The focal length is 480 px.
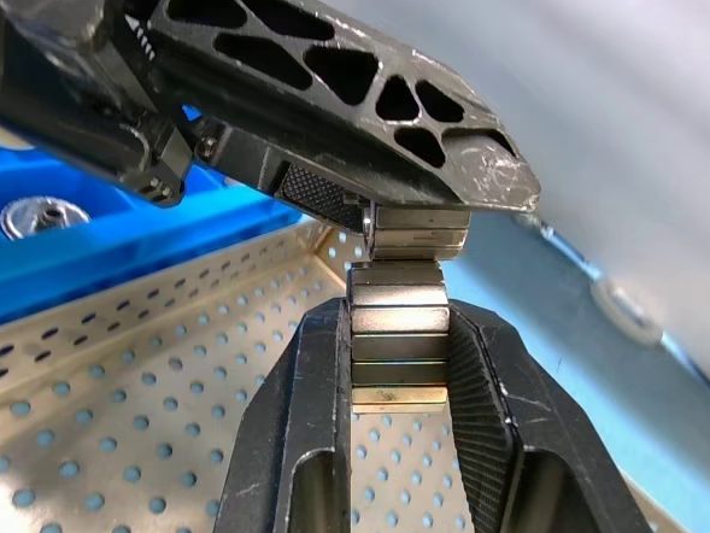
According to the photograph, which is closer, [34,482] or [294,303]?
[34,482]

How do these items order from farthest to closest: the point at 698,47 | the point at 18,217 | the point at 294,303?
1. the point at 698,47
2. the point at 294,303
3. the point at 18,217

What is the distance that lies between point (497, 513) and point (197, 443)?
0.16m

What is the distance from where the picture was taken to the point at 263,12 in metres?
0.08

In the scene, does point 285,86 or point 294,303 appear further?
point 294,303

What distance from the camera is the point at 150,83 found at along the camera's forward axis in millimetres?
72

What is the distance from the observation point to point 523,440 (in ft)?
0.20

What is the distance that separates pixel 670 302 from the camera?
547 millimetres

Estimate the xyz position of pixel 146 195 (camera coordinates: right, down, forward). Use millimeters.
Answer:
(-42, -14, 93)

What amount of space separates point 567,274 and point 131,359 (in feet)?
1.61

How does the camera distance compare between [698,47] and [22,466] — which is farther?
[698,47]

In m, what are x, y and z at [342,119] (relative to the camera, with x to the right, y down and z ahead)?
(-0.002, -0.023, 0.073)

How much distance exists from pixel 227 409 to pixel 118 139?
16.2 centimetres

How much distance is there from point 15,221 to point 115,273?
0.159 feet

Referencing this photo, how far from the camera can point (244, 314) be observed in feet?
0.84

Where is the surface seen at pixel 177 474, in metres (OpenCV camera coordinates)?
(-0.070, 0.082, 0.181)

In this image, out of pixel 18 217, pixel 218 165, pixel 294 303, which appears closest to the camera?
pixel 218 165

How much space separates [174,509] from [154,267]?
0.10m

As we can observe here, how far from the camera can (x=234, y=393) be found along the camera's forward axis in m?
0.22

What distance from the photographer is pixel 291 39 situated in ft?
0.24

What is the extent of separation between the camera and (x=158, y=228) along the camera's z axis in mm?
188

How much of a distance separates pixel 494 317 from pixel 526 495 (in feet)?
0.11

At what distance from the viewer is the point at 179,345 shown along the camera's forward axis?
222 mm
